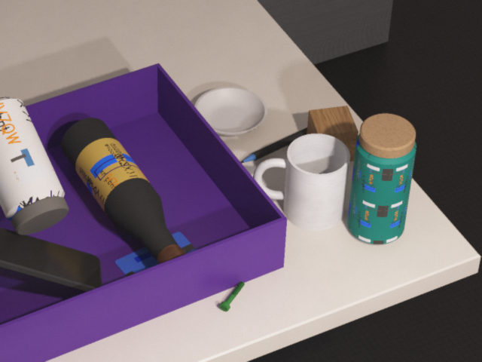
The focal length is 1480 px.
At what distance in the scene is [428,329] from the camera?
8.649 feet

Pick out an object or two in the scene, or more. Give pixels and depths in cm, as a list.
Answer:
- bowl (232, 110): 182.4 cm
- bolt (227, 303): 158.2 cm

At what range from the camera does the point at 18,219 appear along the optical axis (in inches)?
61.07

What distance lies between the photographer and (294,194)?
65.23 inches

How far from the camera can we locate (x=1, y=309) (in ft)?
5.173

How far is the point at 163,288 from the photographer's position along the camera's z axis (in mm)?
1554

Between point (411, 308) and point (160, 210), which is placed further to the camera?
point (411, 308)

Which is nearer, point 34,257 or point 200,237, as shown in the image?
point 34,257

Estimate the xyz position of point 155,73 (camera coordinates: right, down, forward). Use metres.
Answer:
(-0.102, -0.129, 1.777)

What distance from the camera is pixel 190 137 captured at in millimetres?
1749

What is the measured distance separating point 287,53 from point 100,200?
15.28 inches

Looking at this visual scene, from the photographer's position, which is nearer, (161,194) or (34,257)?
(34,257)

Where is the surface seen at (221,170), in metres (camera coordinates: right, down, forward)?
(-0.023, -0.012, 1.699)

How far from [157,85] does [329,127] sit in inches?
8.55

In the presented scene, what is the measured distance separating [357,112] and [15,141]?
1.579m

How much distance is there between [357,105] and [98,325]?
1.624m

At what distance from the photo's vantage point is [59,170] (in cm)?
173.7

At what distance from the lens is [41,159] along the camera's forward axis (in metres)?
1.570
